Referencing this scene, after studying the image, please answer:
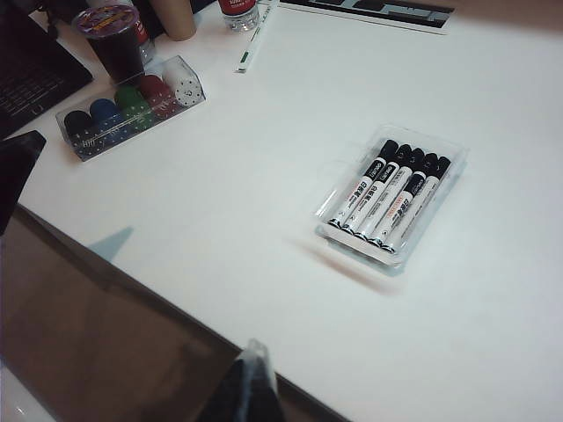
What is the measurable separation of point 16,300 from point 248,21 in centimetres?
55.9

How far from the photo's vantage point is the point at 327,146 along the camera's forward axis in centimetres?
51.9

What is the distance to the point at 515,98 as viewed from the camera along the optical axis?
0.513m

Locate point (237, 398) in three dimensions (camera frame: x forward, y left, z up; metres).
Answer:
(0.083, 0.010, -0.039)

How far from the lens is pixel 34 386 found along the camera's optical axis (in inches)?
15.39

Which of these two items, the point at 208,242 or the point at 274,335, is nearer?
the point at 274,335

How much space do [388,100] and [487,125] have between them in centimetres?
13.0

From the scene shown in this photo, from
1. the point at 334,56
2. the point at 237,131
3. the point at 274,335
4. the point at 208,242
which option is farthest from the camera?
the point at 334,56

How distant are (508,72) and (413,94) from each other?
13.0 centimetres

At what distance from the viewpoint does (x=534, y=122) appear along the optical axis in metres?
0.485

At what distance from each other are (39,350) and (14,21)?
22.64 inches

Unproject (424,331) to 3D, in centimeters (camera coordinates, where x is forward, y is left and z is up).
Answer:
(36.1, -12.4, -10.9)

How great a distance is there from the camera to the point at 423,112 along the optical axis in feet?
1.724

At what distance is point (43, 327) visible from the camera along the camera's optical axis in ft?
1.403

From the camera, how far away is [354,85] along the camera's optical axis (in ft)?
1.911

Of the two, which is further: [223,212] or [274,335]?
[223,212]

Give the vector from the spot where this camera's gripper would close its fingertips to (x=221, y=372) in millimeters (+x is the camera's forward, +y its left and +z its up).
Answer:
(271, 51, -111)

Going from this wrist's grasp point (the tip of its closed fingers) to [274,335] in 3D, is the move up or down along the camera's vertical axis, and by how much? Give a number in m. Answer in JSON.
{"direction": "down", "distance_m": 0.082}

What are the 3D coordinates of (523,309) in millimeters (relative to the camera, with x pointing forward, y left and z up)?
(358, -211, -89)

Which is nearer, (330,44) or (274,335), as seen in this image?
(274,335)

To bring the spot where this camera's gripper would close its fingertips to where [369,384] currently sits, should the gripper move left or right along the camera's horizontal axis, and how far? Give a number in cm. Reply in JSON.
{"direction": "right", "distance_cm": 7.9}

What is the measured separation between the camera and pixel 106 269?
1.509 feet

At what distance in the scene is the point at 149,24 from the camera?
2.333ft

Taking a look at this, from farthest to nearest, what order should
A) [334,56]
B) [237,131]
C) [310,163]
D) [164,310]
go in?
1. [334,56]
2. [237,131]
3. [310,163]
4. [164,310]

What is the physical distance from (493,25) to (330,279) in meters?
0.491

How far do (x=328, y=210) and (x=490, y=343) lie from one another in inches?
8.04

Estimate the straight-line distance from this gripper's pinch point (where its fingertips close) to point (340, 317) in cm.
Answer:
29.8
